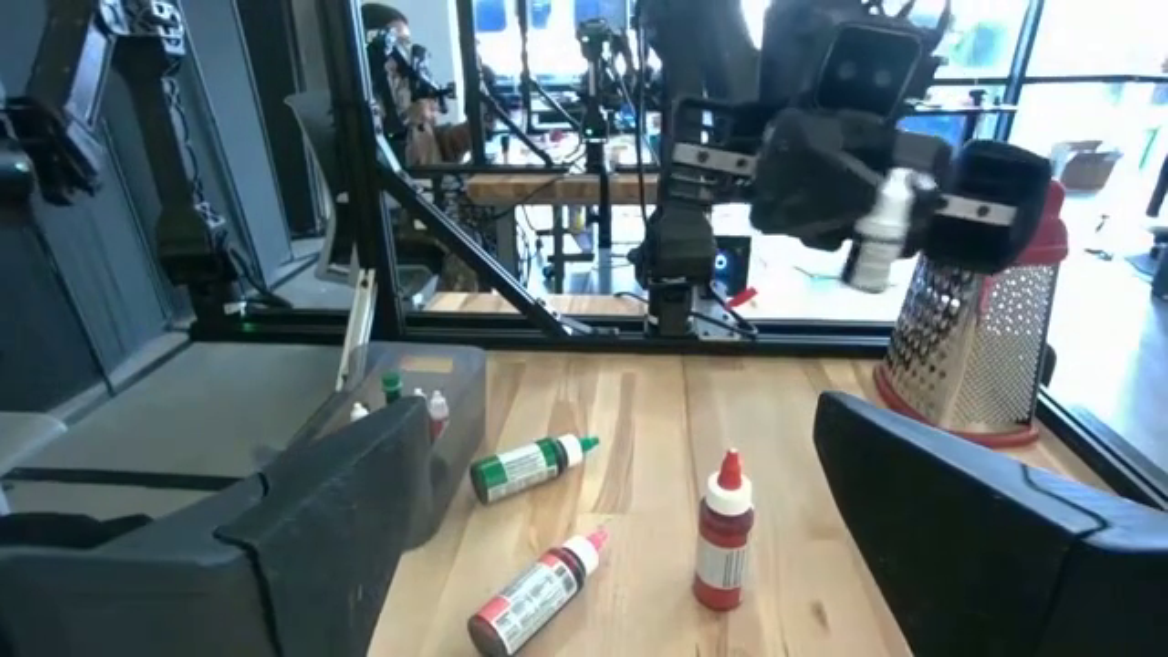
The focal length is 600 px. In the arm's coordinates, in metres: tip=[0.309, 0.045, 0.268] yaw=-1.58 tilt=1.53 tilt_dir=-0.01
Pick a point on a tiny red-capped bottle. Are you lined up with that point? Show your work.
Tiny red-capped bottle: at (727, 504)
Spot straight below the gripper: below the picture
Offset right in the picture ≈ 0.067 m
Offset up in the picture ≈ 0.201 m
Picture right, in the arm's axes = (cos(yaw), sin(yaw)) = (cos(-1.58), sin(-1.58)) = (-0.009, -1.000)
Picture up, in the arm's axes = (-sin(yaw), cos(yaw)) = (1.000, -0.009)
Move = offset right · picture right + offset up · picture up = 0.067 · (-0.009, -1.000) + 0.201 · (1.000, -0.009) = (0.200, -0.069) m
Target = tip + move = (0.309, 0.045) + (0.200, -0.069) = (0.509, -0.024) m
Length of the move = √(0.200² + (-0.069)²) = 0.212 m
Lined up (within 0.02 m)? 0.212 ≥ 0.02, so no
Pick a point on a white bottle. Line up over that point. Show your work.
White bottle: at (882, 229)
Spot straight below the gripper: below the picture
Offset right in the picture ≈ 0.105 m
Offset up in the picture ≈ 0.128 m
Picture right, in the arm's axes = (cos(yaw), sin(yaw)) = (cos(-1.58), sin(-1.58)) = (-0.009, -1.000)
Picture up, in the arm's axes = (-sin(yaw), cos(yaw)) = (1.000, -0.009)
Move = offset right · picture right + offset up · picture up = 0.105 · (-0.009, -1.000) + 0.128 · (1.000, -0.009) = (0.127, -0.106) m
Target = tip + move = (0.309, 0.045) + (0.127, -0.106) = (0.436, -0.061) m
Length of the move = √(0.127² + (-0.106)²) = 0.165 m
Lined up before moving (within 0.02 m)? 0.165 ≥ 0.02, so no
